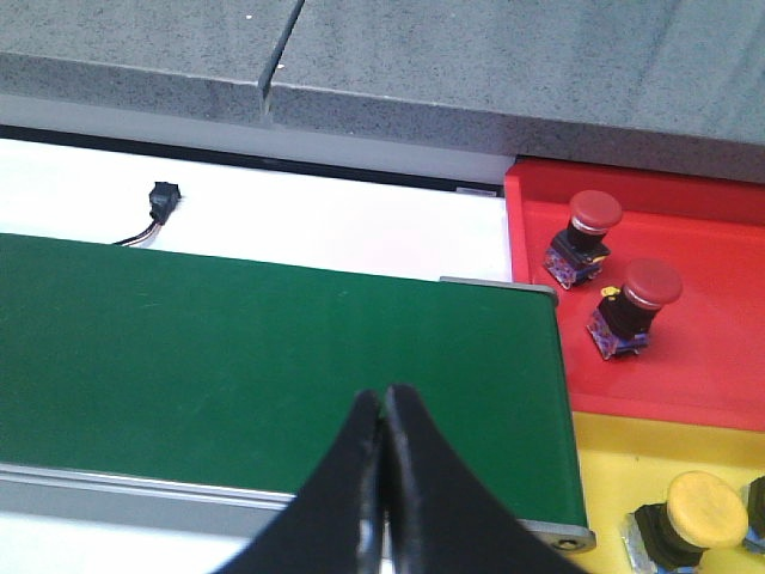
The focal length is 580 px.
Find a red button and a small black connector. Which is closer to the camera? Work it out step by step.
Red button: at (595, 209), depth ≈ 43.3 cm
Small black connector: at (165, 194), depth ≈ 50.6 cm
Comparison: 43.3 < 50.6
Closer to the camera: red button
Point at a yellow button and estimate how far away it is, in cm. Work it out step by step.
Position in the image: (705, 508)
Edges: (707, 474), (707, 547)
Span in the image = 547 - 474 = 73 px
True span ≈ 3.6 cm
Distance = focal length × true span / span in the image = 580 × 3.6 / 73 = 28.6 cm
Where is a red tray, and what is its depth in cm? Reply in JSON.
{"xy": [699, 373], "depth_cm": 43.1}
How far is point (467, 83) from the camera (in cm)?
50.4
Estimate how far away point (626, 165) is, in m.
0.502
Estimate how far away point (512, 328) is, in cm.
36.3
